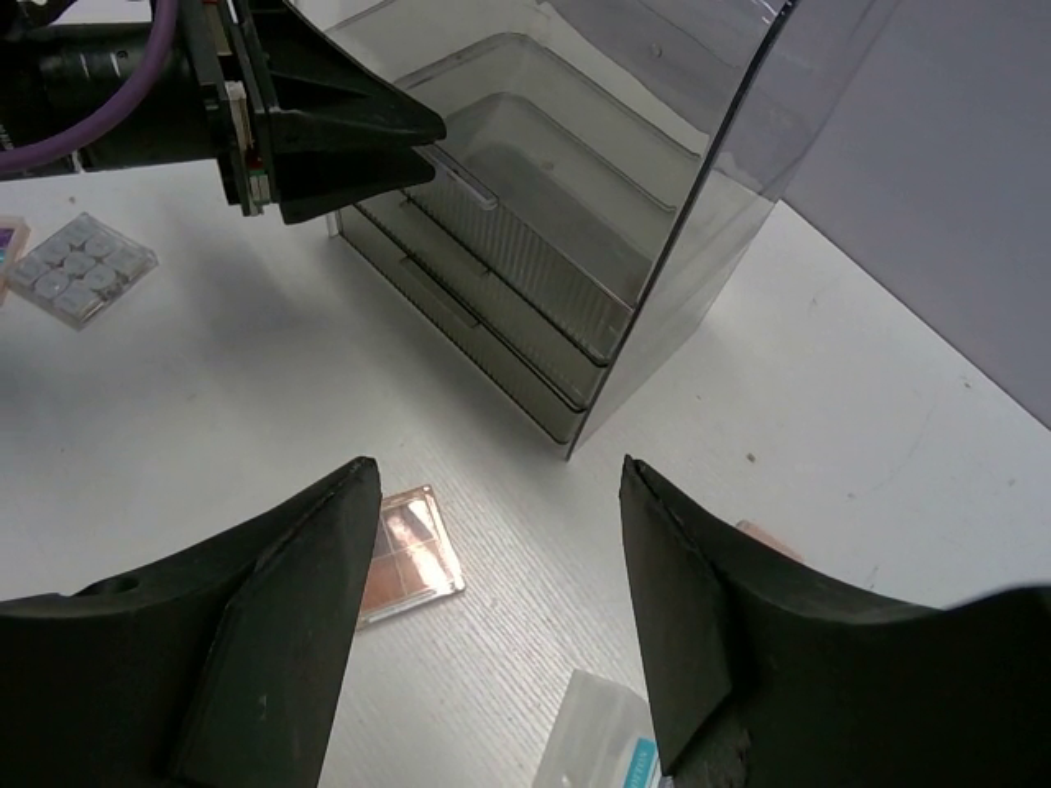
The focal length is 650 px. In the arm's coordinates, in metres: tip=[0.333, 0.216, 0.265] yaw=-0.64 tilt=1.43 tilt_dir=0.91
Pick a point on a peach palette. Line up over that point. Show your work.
Peach palette: at (413, 560)
Going straight down, the gripper lands at: (452, 658)
Offset right in the image ≈ -0.027 m
Offset up in the image ≈ 0.052 m
Image right, in the arm's axes = (cos(yaw), sin(yaw)) = (cos(-0.64), sin(-0.64)) = (0.802, -0.597)
Image up, in the arm's axes = (-sin(yaw), cos(yaw)) = (0.597, 0.802)
Move = offset right · image right + offset up · image up = -0.027 · (0.802, -0.597) + 0.052 · (0.597, 0.802) = (0.009, 0.058) m
Target = tip + move = (0.333, 0.216) + (0.009, 0.058) = (0.342, 0.274) m
Length of the move = √(0.009² + 0.058²) = 0.059 m
Already lined up (within 0.02 m)? 0.059 ≥ 0.02, so no
